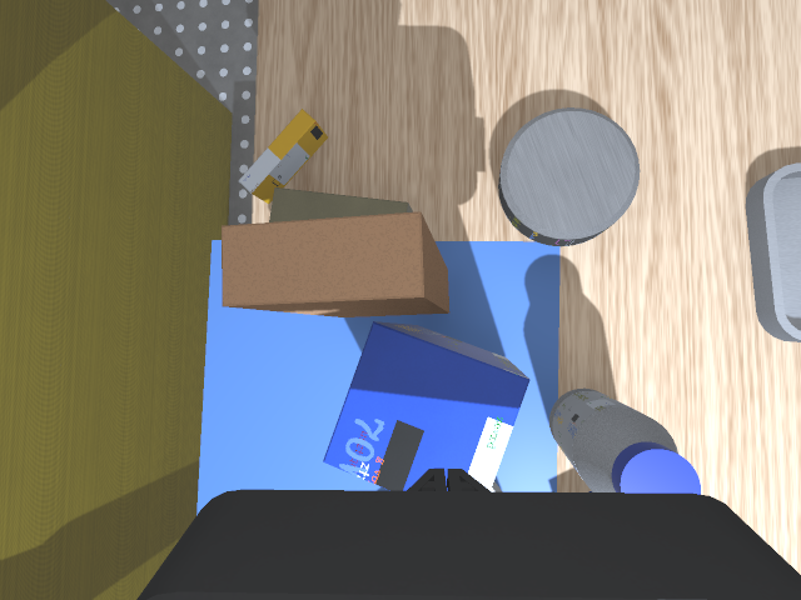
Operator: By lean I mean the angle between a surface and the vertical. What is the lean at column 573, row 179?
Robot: roughly 90°
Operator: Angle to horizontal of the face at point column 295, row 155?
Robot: roughly 90°
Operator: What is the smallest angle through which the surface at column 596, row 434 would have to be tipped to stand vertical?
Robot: roughly 20°
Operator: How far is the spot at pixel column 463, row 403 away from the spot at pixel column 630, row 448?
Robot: roughly 8 centimetres
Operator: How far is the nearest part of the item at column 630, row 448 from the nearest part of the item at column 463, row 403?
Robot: roughly 4 centimetres
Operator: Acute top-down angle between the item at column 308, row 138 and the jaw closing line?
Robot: roughly 47°
